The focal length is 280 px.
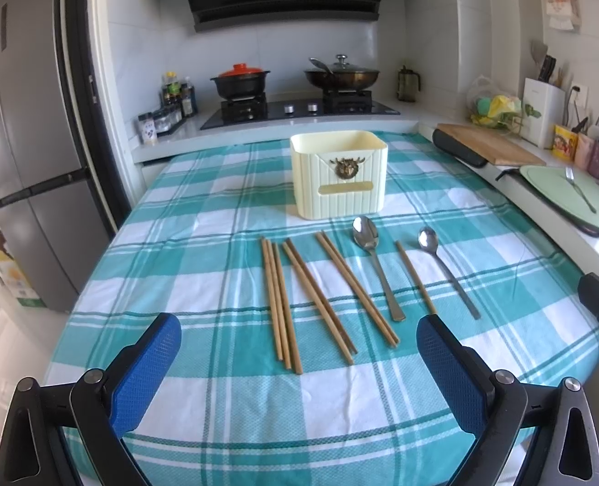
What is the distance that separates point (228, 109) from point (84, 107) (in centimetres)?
57.4

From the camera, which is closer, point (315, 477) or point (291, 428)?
point (315, 477)

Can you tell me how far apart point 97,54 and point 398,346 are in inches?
41.38

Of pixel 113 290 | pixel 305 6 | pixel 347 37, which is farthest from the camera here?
pixel 347 37

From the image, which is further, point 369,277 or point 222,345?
point 369,277

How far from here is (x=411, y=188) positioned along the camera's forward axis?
1.889 ft

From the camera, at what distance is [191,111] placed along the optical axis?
46.81 inches

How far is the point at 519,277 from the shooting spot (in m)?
0.34

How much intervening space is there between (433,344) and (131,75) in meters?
1.18

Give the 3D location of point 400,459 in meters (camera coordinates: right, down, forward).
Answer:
(0.090, 0.194, 0.185)

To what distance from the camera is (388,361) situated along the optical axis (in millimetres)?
273

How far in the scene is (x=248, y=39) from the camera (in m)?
1.12

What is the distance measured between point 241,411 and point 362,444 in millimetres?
119

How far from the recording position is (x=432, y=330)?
3.81 inches

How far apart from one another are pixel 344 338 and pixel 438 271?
18.2cm

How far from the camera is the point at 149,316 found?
0.34 metres

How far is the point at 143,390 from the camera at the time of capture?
0.07 m

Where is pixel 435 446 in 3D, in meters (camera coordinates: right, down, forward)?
(0.125, 0.188, 0.188)

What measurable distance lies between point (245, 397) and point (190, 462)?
0.09 metres

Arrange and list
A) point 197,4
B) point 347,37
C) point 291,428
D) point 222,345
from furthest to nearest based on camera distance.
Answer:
point 347,37
point 197,4
point 222,345
point 291,428

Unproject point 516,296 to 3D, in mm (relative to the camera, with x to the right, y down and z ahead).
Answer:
(314, 80, 315)

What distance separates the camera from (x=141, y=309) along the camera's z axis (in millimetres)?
350

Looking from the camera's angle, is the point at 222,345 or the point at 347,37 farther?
the point at 347,37
